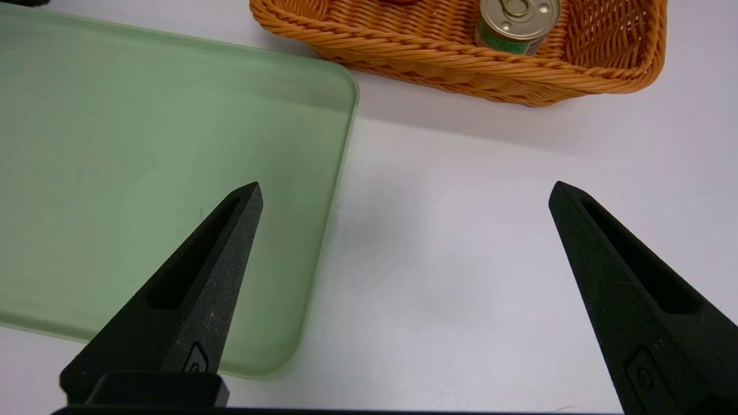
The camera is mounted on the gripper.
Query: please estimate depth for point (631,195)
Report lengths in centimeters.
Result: Depth: 32.3 centimeters.
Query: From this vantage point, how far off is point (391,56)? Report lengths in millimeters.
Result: It's about 262 millimeters away.
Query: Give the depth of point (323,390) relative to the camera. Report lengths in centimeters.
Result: Estimated at 27.8 centimeters.
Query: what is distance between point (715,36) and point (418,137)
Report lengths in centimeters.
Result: That's roughly 32.1 centimeters.
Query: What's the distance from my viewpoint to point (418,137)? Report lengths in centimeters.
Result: Estimated at 33.5 centimeters.
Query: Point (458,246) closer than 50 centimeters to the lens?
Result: yes
